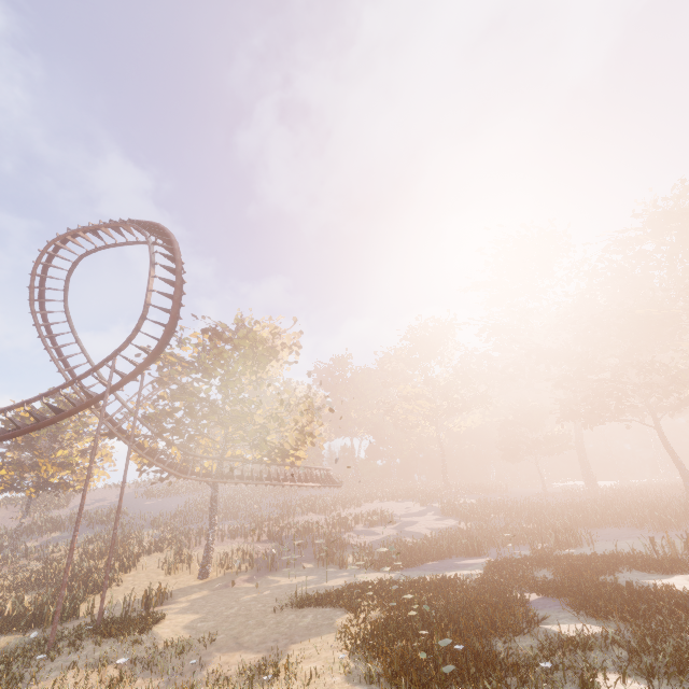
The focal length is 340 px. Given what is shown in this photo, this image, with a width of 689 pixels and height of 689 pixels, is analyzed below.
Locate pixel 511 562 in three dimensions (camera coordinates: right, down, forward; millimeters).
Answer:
(8823, 11490, 18156)

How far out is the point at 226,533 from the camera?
121 ft

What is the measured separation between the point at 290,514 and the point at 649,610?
140ft

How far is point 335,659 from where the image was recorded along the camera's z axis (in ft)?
29.7

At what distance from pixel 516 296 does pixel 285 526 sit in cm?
4920

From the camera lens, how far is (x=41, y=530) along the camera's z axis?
42.0 m

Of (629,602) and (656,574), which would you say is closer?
(629,602)

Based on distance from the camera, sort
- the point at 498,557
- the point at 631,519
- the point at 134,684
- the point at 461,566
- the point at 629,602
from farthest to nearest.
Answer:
the point at 631,519
the point at 498,557
the point at 461,566
the point at 134,684
the point at 629,602

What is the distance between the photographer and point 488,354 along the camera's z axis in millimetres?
52750

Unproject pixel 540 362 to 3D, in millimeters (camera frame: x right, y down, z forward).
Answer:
(24559, 2220, 43062)

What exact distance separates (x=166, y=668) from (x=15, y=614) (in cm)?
1377

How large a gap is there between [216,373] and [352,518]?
76.0ft

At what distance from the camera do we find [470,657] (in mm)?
7203

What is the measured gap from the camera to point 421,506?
42.9 meters

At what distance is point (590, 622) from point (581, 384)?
37895 millimetres

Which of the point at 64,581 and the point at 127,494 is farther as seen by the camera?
the point at 127,494

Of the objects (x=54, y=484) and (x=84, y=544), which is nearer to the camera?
(x=54, y=484)

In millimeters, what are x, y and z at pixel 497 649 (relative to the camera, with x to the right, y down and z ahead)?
(3698, 7357, 8305)

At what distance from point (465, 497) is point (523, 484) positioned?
1445 inches

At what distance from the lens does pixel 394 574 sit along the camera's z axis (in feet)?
66.2

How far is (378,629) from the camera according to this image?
9.83 metres

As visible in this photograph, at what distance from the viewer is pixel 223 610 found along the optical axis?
16047mm

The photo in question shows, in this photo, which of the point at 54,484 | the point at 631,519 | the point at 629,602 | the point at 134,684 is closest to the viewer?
the point at 629,602
